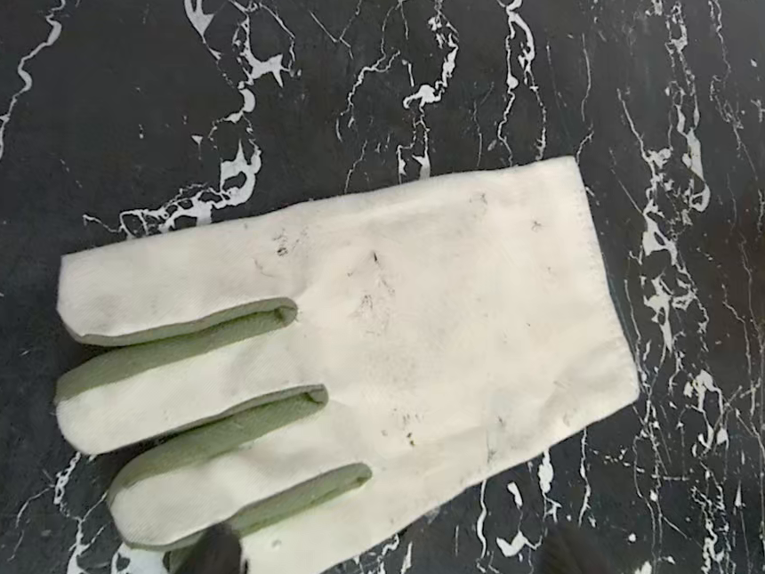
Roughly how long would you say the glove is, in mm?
Around 256mm long.
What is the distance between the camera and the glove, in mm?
Estimated at 254mm.
